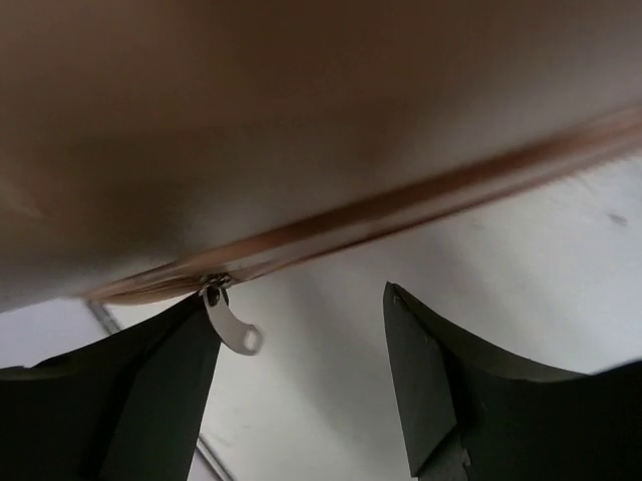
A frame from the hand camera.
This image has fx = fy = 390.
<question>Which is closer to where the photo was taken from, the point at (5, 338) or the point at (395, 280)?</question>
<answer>The point at (395, 280).</answer>
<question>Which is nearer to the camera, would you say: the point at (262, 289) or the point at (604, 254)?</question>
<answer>The point at (604, 254).</answer>
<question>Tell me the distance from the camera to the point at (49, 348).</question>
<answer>About 34 centimeters.</answer>
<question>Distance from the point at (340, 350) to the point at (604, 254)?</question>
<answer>About 15 centimeters.</answer>
